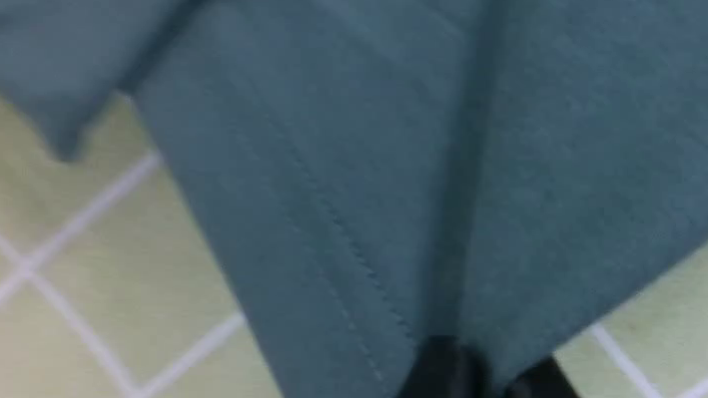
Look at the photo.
In this image, which is closer: the surface at (43, 320) or the surface at (15, 4)? Answer in JSON.
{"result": "surface at (15, 4)"}
Compute the norm of the vector from the surface at (163, 336) to the surface at (73, 94). (Unit: centimetres) Answer in JSON.
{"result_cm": 6.3}
How far does the surface at (334, 201) sit from the surface at (43, 320) (centimetres)? Answer in JSON.
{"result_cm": 8.6}
